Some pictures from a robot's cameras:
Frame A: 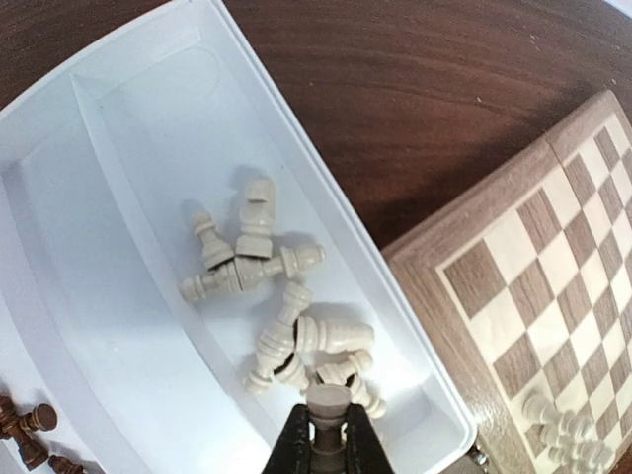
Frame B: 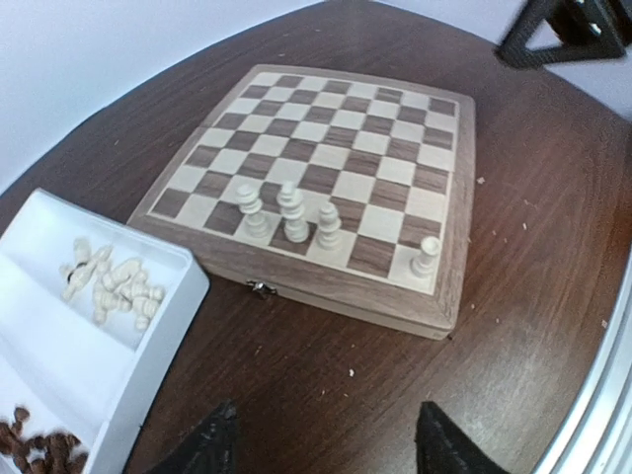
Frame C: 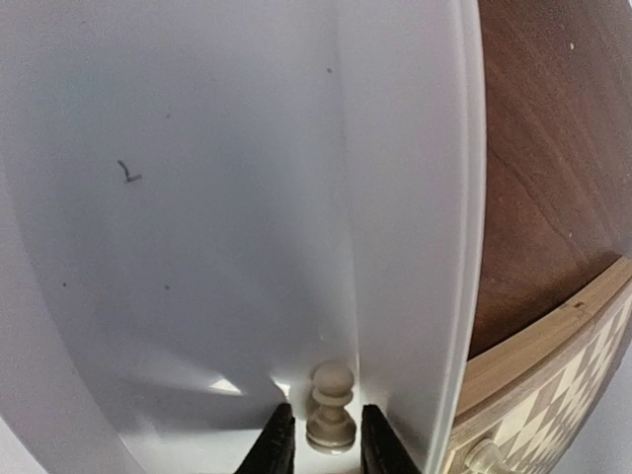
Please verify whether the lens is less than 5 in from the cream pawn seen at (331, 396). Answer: yes
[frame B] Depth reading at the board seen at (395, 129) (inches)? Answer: 12 in
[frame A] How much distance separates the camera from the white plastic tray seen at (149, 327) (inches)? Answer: 6 in
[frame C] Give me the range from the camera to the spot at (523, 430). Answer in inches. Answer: 6 in
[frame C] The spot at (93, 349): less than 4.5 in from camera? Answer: yes
